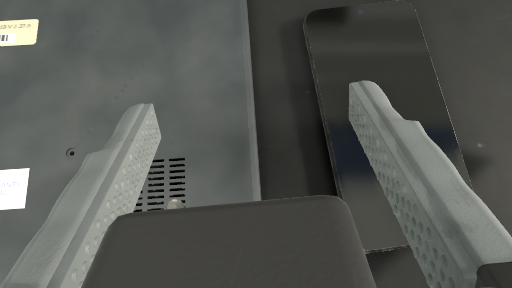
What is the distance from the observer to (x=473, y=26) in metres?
0.259

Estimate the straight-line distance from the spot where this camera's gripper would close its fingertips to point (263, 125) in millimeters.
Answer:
69

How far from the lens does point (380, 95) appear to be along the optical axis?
0.148 metres

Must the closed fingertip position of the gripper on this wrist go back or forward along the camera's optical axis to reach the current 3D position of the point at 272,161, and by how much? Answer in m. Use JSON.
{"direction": "forward", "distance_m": 0.062}

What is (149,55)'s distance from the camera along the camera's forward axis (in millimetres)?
243

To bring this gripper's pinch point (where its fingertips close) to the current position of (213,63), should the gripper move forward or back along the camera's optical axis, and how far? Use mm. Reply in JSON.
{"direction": "forward", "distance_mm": 73}

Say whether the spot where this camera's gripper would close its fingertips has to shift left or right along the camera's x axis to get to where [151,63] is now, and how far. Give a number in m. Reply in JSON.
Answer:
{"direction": "left", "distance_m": 0.062}

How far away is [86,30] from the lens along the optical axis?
248mm

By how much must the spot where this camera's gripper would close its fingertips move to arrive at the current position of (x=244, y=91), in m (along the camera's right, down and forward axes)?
(-0.005, -0.017, 0.067)

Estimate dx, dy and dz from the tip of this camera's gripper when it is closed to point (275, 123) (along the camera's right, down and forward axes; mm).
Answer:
(13, 2, 69)

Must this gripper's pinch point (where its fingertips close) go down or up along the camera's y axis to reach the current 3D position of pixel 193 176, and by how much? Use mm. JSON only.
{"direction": "down", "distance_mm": 32}

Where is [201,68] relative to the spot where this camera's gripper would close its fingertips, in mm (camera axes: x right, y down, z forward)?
(-31, -31, 72)

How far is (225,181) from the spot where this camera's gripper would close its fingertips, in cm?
6.2

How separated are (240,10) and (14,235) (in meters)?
0.183

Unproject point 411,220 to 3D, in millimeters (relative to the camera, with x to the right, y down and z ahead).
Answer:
(39, 19, 100)

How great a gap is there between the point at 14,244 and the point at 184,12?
0.539 ft

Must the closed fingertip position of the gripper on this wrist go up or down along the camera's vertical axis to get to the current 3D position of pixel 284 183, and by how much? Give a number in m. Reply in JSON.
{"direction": "down", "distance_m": 0.036}

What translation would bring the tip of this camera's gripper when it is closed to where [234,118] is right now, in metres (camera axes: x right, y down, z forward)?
(-0.011, -0.001, 0.061)

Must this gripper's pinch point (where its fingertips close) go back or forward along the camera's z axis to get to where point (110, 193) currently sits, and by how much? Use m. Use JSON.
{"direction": "back", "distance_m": 0.054}

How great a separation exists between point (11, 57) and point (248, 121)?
0.151m
